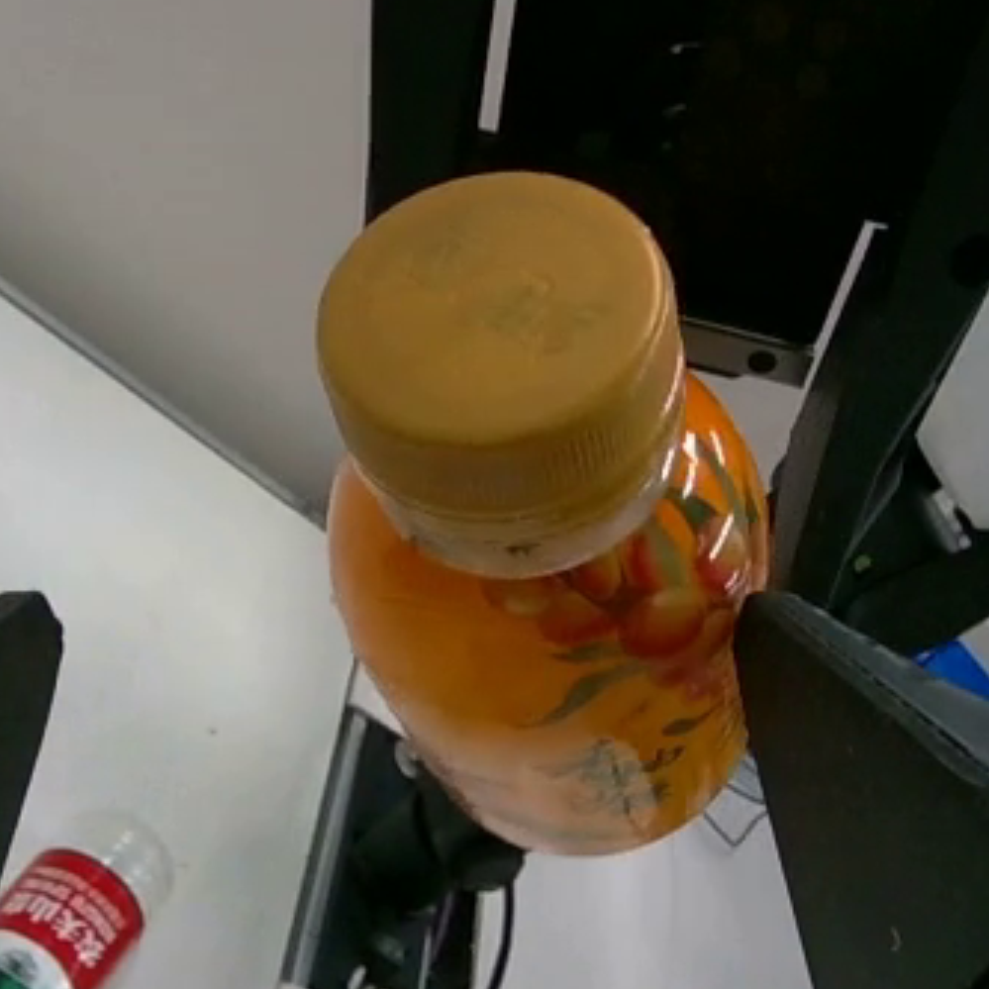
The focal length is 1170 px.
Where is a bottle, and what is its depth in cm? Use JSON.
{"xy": [544, 497], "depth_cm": 12.1}
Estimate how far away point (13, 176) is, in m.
0.79
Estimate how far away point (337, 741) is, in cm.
75.7
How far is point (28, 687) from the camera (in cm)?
13.7
